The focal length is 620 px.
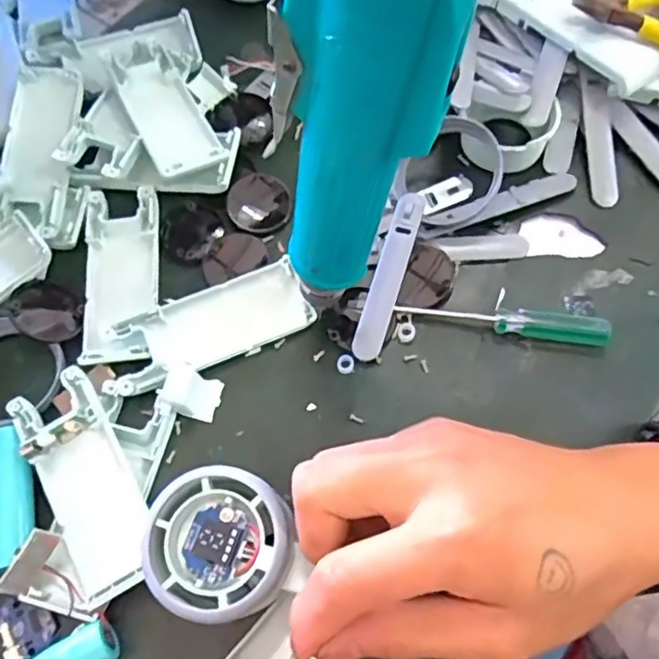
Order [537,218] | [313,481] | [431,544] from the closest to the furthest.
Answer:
[431,544] < [313,481] < [537,218]

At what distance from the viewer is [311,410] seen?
314 mm

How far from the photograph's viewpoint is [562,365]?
12.26 inches

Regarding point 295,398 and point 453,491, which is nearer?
point 453,491

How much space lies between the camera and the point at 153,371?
1.031ft

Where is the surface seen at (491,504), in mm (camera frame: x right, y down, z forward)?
(55, 60, 213)

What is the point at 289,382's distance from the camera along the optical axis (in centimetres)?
32.0

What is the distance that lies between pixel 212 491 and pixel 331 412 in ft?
0.27

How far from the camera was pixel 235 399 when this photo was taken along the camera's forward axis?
31.9cm

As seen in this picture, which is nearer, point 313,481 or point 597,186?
point 313,481

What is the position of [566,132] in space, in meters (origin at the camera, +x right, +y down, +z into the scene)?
(0.135, -0.112, 0.355)

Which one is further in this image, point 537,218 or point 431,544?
point 537,218

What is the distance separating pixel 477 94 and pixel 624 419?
0.19 metres

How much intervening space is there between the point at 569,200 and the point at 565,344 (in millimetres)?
86

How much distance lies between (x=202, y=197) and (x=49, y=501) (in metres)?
0.18

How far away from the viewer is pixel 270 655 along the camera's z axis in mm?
266

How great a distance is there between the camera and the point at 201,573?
0.24 meters

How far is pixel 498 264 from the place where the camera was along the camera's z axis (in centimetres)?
33.3

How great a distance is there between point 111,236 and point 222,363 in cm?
10.2

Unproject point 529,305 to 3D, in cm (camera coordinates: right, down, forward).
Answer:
(10.4, -1.2, 32.3)

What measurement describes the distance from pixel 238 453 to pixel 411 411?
8.9 cm

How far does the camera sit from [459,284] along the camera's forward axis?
32.9 cm

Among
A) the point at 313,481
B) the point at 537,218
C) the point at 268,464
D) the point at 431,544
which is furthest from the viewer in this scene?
the point at 537,218
